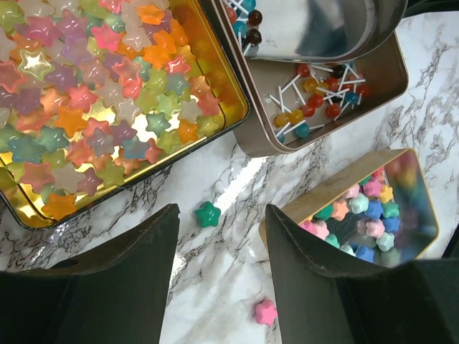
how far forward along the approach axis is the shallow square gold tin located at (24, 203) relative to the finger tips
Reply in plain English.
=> Projected onto the approach axis, the distance from the fingertips to the shallow square gold tin located at (24, 203) comes to 0.9in.
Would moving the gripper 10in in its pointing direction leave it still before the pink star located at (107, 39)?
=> No
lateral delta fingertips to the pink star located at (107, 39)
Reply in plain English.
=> The off-center distance of the pink star located at (107, 39) from the gripper centerline is 3.5in to the left.
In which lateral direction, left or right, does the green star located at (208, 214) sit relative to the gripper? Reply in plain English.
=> Compared with the jaws, the green star located at (208, 214) is off to the left.
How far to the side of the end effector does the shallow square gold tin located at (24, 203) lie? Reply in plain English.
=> Seen from the wrist camera, the shallow square gold tin located at (24, 203) is offset from the fingertips by 5.1in to the left.
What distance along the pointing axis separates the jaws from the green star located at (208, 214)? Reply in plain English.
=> The gripper's remaining advance to be level with the green star located at (208, 214) is 2.0in.
